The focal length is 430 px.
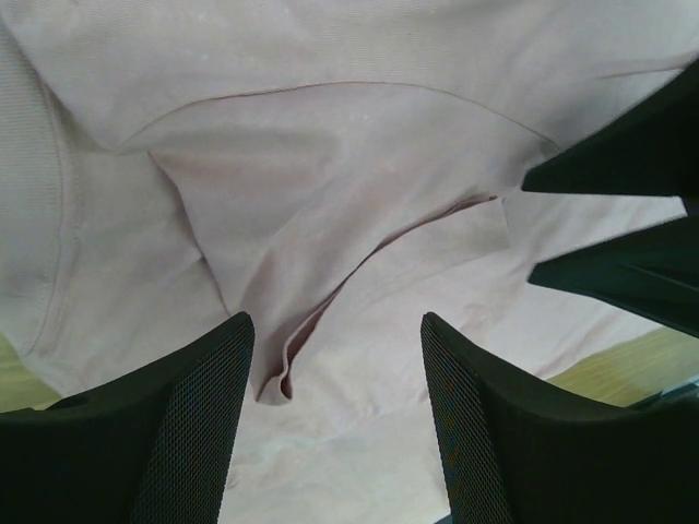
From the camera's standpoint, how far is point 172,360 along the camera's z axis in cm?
9.7

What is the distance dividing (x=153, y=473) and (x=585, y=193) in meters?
0.232

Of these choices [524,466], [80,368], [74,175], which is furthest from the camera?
[80,368]

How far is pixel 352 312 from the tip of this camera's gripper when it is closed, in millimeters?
92

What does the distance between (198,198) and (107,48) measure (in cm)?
6.0

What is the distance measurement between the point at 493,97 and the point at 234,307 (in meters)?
0.173

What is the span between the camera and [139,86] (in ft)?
0.500

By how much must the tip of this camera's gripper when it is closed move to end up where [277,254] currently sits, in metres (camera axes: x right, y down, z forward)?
(-0.030, -0.023, 0.057)

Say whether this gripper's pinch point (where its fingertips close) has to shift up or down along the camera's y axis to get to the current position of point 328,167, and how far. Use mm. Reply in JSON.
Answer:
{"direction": "up", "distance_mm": 63}

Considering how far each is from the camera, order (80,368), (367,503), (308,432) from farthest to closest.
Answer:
(367,503) > (308,432) > (80,368)

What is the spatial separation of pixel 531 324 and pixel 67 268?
0.309 m

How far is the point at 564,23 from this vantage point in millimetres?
233

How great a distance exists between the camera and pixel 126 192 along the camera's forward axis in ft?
0.539

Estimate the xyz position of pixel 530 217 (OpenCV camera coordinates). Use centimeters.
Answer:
(11.8, -3.3, 28.3)

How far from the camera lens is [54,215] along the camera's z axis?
0.156 m

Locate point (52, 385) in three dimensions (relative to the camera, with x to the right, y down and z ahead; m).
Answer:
(-0.127, 0.050, 0.179)

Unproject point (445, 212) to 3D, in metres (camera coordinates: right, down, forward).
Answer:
(0.052, -0.032, 0.242)

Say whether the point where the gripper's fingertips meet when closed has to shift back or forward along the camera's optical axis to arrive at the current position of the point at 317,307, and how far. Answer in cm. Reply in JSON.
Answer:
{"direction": "forward", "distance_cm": 8.0}

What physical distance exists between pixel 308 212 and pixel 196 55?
0.261 ft

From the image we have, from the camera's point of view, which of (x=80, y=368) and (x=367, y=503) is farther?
(x=367, y=503)

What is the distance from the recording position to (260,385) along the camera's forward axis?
23.1cm

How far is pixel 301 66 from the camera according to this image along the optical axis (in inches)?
6.96

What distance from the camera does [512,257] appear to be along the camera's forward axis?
290 millimetres

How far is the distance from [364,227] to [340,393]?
107 mm

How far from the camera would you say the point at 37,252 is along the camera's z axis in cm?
15.8

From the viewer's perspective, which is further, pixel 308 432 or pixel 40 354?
pixel 308 432

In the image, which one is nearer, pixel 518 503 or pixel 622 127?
pixel 518 503
